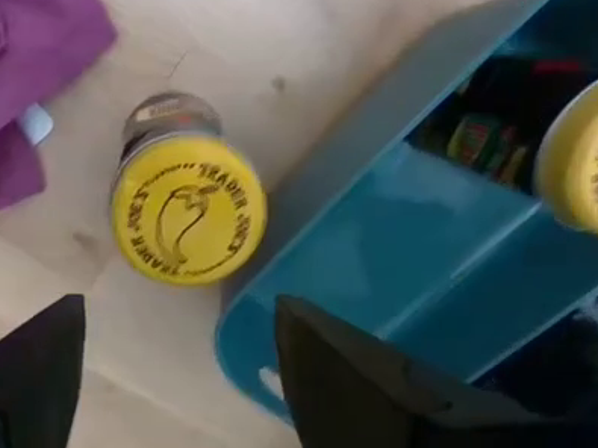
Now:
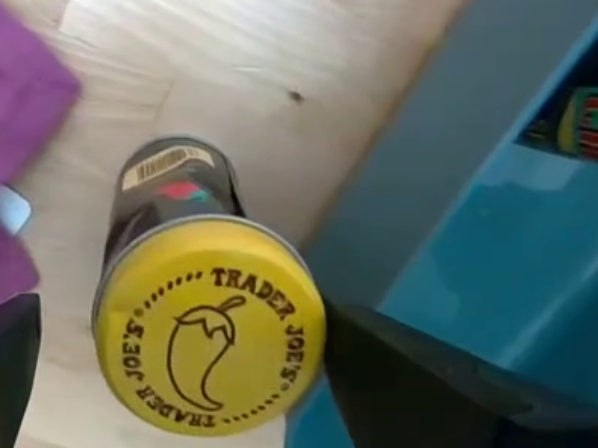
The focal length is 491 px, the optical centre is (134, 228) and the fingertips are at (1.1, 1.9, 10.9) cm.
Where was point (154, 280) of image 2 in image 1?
[162, 164]
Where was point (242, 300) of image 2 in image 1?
[215, 189]
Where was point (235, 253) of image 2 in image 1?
[217, 157]
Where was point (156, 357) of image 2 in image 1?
[151, 216]
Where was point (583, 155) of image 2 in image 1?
[459, 160]
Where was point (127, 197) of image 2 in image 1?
[141, 124]
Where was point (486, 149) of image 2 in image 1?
[383, 144]
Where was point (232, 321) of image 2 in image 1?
[206, 201]
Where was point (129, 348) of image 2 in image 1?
[135, 207]
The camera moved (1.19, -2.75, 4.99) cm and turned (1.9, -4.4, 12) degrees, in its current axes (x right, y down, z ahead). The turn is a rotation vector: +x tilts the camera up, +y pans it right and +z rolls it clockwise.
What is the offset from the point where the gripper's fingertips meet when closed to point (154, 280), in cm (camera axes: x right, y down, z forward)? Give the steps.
In image 1: (162, 164)
Lens distortion: small
Corrected for the turn = (162, 164) rotated by (-1.9, 4.4, -12) degrees = (187, 172)
Parallax in y = 172 - 280 = -108 px
Pixels from centre = 172 - 228 = -56 px
Depth = (focal length * move down - pixels from centre * move ahead) / parallax = (491 * (-2.75) - (-56) * 4.99) / (-108) = (-1350.25 - (-279.44)) / (-108) = -1070.81 / (-108) = 9.9 cm
Right of the camera = (x - centre x) * depth / focal length = (154 - 134) * 9.9 / 491 = 0.4 cm
Down from the camera = (y - centre y) * depth / focal length = (280 - 228) * 9.9 / 491 = 1.0 cm
Offset = (right, down, depth) - fingertips = (0.4, 1.0, 9.9) - (1.1, 1.9, 10.9) = (-0.7, -0.9, -1.0) cm
Between the fingers? maybe
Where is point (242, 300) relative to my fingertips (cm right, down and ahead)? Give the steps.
In image 1: (215, 189)
Lens distortion: small
Corrected for the turn = (215, 189) rotated by (-1.9, 4.4, -12) degrees = (245, 185)
Parallax in y = 185 - 300 = -115 px
Pixels from centre = 185 - 228 = -43 px
Depth = (focal length * move down - pixels from centre * move ahead) / parallax = (491 * (-2.75) - (-43) * 4.99) / (-115) = (-1350.25 - (-214.57)) / (-115) = -1135.68 / (-115) = 9.9 cm
Right of the camera = (x - centre x) * depth / focal length = (242 - 134) * 9.9 / 491 = 2.2 cm
Down from the camera = (y - centre y) * depth / focal length = (300 - 228) * 9.9 / 491 = 1.5 cm
Offset = (right, down, depth) - fingertips = (2.2, 1.5, 9.9) - (1.1, 1.9, 10.9) = (1.1, -0.4, -1.0) cm
Between the fingers? yes
